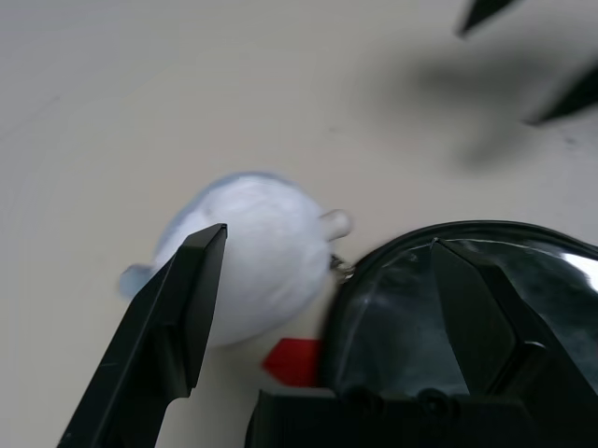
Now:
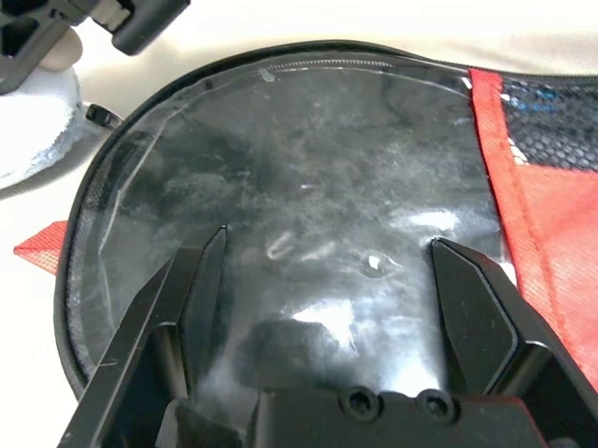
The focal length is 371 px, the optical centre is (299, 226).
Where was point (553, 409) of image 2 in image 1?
on the gripper
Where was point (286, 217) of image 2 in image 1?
hidden
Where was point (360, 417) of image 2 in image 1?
on the gripper
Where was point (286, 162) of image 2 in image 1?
hidden
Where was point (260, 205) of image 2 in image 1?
hidden
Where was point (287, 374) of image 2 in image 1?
out of view
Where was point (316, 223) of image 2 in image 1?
hidden
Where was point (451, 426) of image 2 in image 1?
on the gripper
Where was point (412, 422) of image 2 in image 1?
on the gripper
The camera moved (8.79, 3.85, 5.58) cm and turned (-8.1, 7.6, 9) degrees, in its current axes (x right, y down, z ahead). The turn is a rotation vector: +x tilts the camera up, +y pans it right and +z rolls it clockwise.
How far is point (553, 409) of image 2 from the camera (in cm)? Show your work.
Match in image 1: it moves with the camera, so can't triangulate
Estimated depth ≈ 7.5 cm
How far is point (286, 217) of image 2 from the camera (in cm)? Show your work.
Match in image 1: hidden, so can't triangulate
Estimated depth ≈ 13.2 cm
